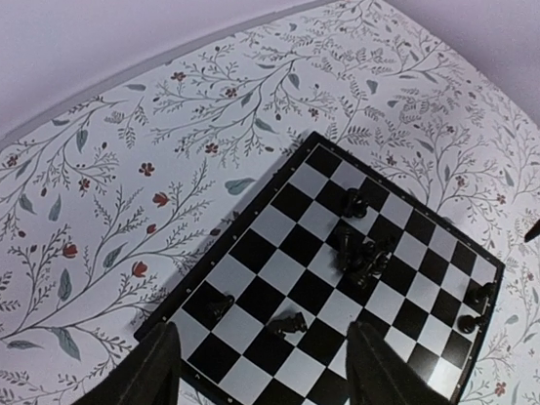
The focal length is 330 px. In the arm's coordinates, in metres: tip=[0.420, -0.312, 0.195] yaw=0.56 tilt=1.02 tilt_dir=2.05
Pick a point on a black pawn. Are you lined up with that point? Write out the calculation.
Black pawn: at (218, 309)
Where the gripper would land if lowered straight down: (234, 353)
Error right in the picture ≈ -0.014 m
Error up in the picture ≈ 0.036 m
Picture right, in the arm's axes = (cos(yaw), sin(yaw)) = (cos(0.56), sin(0.56)) = (0.847, 0.531)
Picture up, in the arm's axes = (-sin(yaw), cos(yaw)) = (-0.531, 0.847)
Move = error right × picture right + error up × picture up = -0.014 × (0.847, 0.531) + 0.036 × (-0.531, 0.847) = (-0.031, 0.023) m
New position = tip + move = (0.420, -0.312) + (-0.031, 0.023) = (0.389, -0.289) m
Length of the move = √((-0.031)² + 0.023²) = 0.039 m
Lined up (within 0.02 m)? 0.039 ≥ 0.02, so no
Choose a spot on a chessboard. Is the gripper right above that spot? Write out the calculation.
Chessboard: at (263, 311)
Where the gripper would land if lowered straight down: (234, 353)
Error right in the picture ≈ 0.024 m
Error up in the picture ≈ 0.036 m
Picture right, in the arm's axes = (cos(yaw), sin(yaw)) = (cos(0.56), sin(0.56)) = (0.847, 0.531)
Picture up, in the arm's axes = (-sin(yaw), cos(yaw)) = (-0.531, 0.847)
Move = error right × picture right + error up × picture up = 0.024 × (0.847, 0.531) + 0.036 × (-0.531, 0.847) = (0.001, 0.043) m
New position = tip + move = (0.420, -0.312) + (0.001, 0.043) = (0.421, -0.269) m
Length of the move = √(0.001² + 0.043²) = 0.043 m
Lined up (within 0.02 m)? 0.043 ≥ 0.02, so no
